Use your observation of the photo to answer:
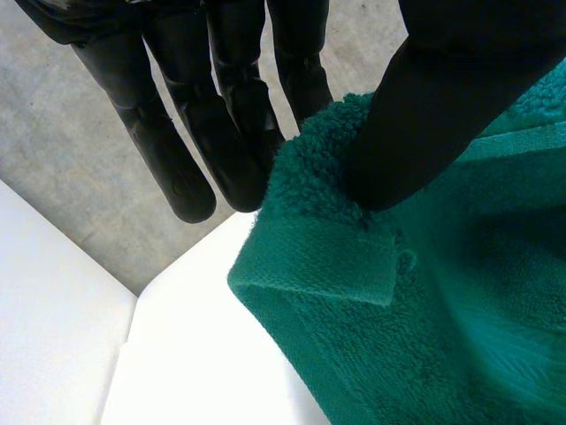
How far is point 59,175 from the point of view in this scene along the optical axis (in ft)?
1.895

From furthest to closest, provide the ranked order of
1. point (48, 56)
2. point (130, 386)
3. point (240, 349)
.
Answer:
point (48, 56), point (130, 386), point (240, 349)

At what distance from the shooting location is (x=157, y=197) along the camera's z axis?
0.630 meters

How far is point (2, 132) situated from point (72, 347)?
359mm

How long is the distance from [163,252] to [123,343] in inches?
7.36

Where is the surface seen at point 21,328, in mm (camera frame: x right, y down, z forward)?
(-306, 132, 402)

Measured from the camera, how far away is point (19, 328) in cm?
40.1

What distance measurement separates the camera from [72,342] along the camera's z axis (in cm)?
44.5

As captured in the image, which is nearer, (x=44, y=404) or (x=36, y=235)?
(x=44, y=404)

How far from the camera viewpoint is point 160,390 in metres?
0.364

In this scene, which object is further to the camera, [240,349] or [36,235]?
[36,235]

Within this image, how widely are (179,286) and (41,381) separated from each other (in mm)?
218

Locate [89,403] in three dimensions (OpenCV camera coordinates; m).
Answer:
(-0.225, 0.218, 0.398)

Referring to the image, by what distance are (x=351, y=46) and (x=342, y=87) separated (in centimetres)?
7.3

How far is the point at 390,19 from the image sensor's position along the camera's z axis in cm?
64.0

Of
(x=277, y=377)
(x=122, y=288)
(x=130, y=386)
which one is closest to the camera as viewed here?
(x=277, y=377)

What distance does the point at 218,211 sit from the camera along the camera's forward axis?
2.187 ft

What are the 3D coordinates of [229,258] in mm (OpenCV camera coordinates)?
(-82, 64, 523)

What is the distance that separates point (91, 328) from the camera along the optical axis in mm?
492

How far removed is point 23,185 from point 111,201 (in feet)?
0.444

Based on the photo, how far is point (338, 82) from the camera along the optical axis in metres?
0.651

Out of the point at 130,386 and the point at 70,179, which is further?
the point at 70,179

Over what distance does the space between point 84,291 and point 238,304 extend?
29.2 cm
